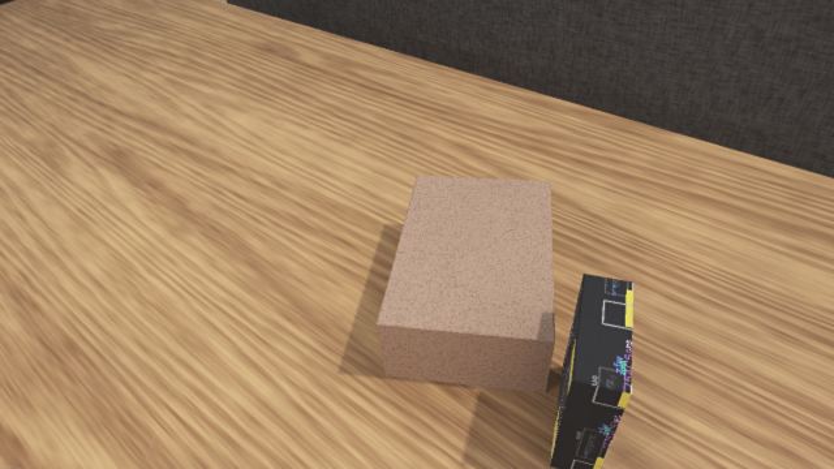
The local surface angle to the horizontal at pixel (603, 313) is 0 degrees.
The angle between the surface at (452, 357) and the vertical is 0 degrees.
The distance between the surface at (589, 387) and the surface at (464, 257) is 4.7 in.
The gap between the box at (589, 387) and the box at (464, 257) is 0.3 in.
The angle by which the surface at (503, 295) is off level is 0 degrees.
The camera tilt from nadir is 47 degrees.
